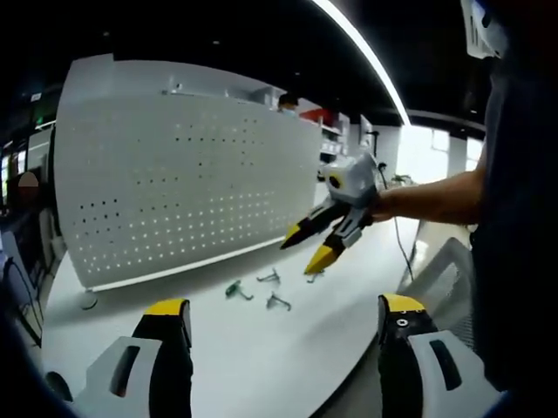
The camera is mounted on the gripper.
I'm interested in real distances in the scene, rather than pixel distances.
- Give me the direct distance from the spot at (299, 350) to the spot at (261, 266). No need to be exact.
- 238 mm
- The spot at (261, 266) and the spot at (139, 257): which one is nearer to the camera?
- The spot at (139, 257)
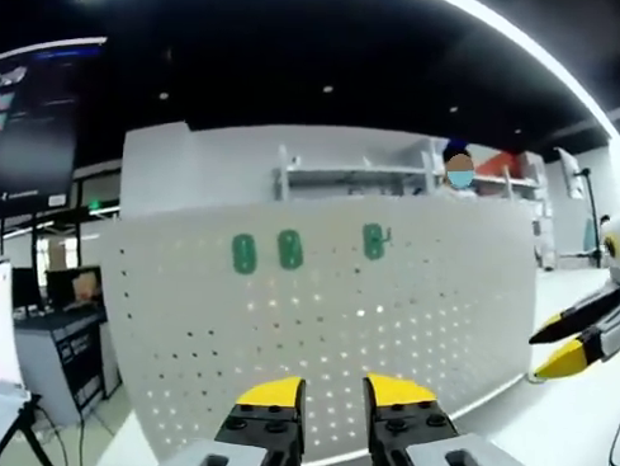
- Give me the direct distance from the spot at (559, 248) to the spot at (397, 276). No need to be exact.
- 5150 mm
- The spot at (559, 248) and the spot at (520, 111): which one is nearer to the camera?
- The spot at (520, 111)
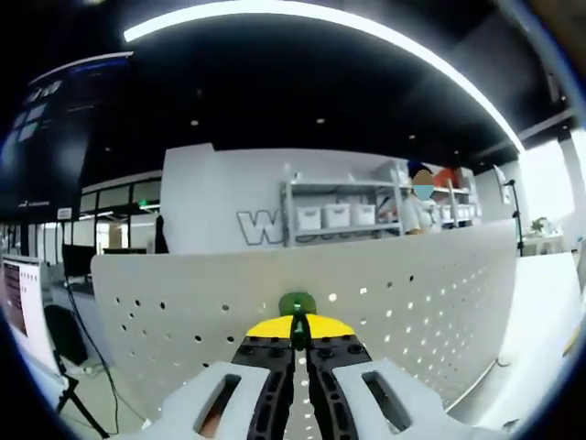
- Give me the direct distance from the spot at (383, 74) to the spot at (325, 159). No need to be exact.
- 1594 mm
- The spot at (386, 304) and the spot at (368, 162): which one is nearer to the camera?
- The spot at (386, 304)
